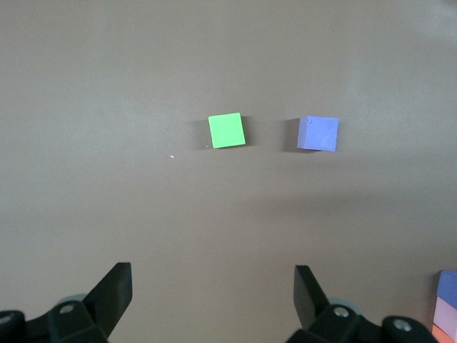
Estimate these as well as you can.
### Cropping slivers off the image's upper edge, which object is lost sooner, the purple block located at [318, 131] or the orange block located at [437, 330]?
The purple block

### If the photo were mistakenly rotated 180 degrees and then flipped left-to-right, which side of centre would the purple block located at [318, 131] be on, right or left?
Right

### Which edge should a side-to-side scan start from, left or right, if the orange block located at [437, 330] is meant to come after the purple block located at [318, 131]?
Left

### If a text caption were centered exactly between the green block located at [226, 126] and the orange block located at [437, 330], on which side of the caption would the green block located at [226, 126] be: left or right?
Left

